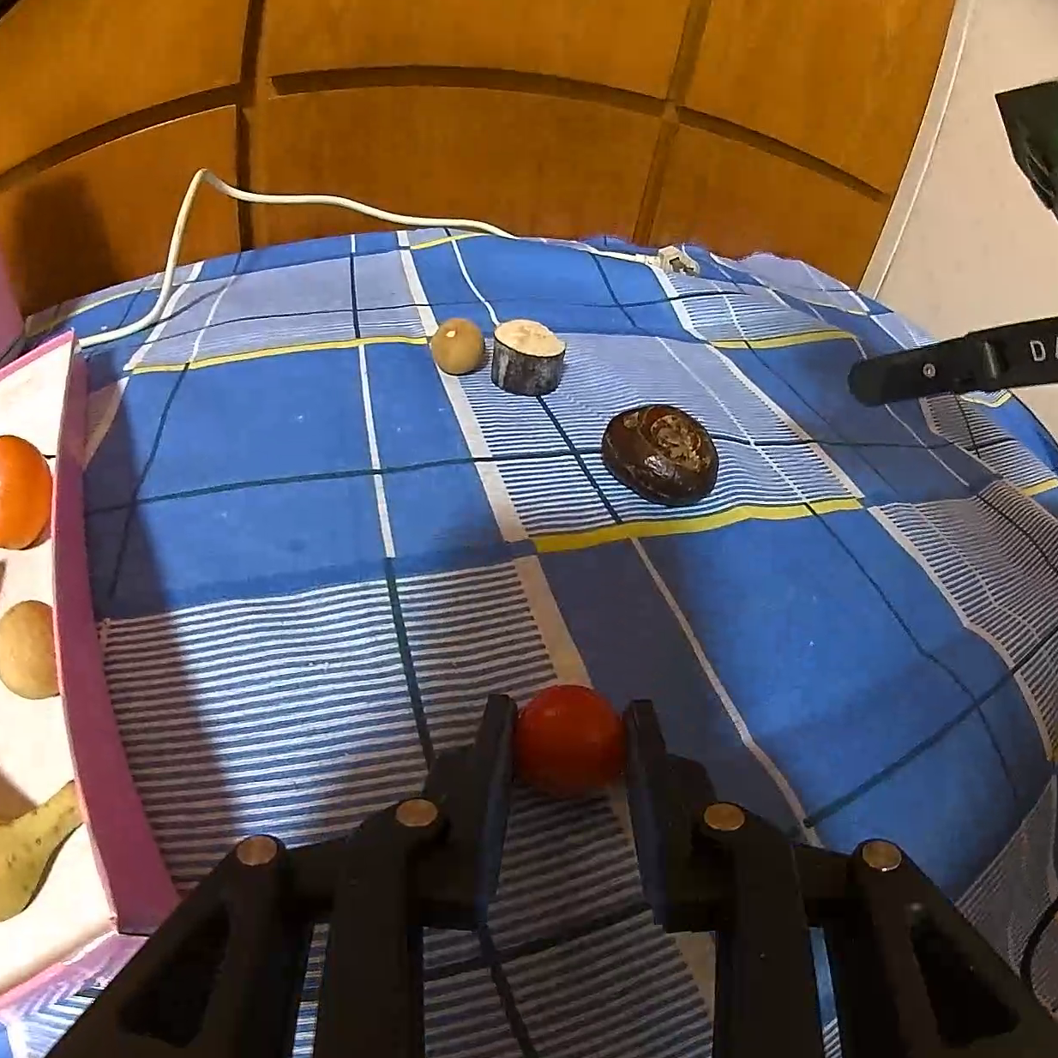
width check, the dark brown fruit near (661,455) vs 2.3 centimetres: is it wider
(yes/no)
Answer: Yes
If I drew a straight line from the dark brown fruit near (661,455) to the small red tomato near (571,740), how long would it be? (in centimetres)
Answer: 11.3 centimetres
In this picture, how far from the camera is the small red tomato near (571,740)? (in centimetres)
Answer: 10.6 centimetres
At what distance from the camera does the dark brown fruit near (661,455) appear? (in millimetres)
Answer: 182 millimetres
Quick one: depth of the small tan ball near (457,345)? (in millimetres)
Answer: 221 millimetres
